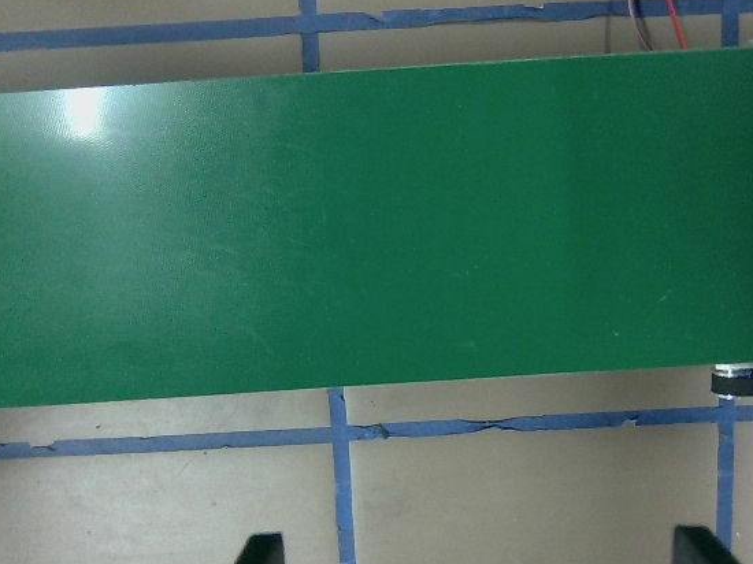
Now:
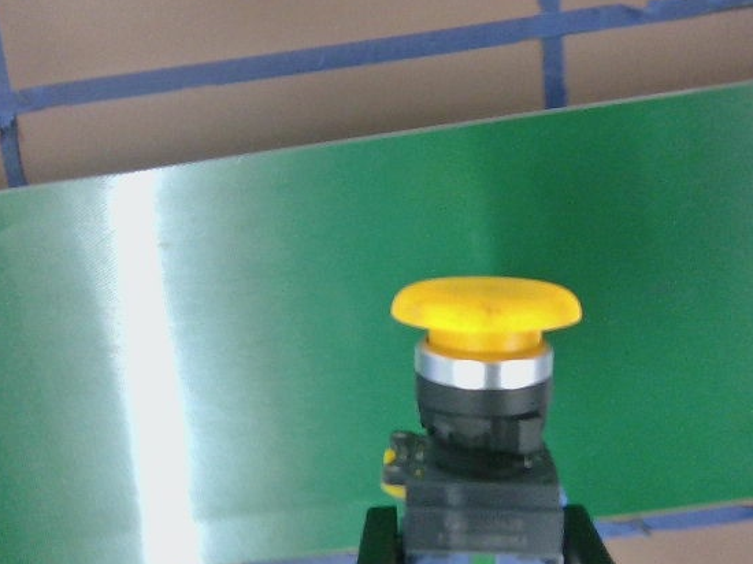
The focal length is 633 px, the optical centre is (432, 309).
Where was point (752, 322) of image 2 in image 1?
[403, 246]
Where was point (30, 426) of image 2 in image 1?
out of view
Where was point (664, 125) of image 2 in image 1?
[335, 93]
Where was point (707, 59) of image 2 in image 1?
[429, 59]
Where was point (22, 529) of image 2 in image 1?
out of view
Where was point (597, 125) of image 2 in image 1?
[286, 90]
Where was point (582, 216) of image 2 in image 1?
[276, 156]
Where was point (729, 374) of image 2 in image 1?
[386, 284]
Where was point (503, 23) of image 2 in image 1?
[272, 19]
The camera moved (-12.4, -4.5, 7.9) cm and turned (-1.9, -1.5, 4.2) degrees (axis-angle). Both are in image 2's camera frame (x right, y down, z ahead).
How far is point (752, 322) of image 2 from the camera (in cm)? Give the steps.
Same point in image 1: (403, 246)
Lens distortion: small
Without the rotation = (403, 246) rotated by (1.9, 1.5, -4.2) degrees = (414, 227)
Parallax in x = 414 − 752 = -338 px
Pixels from centre = 414 − 432 = -18 px
Depth = (focal length × move right − pixels from centre × move ahead) / parallax = (633 × (-12.4) − (-18) × 7.9) / (-338) = (-7849.2 − (-142.2)) / (-338) = -7707 / (-338) = 22.8 cm
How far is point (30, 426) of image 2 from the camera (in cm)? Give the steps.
Same point in image 1: out of view, so can't triangulate
Estimated depth ≈ 23.5 cm
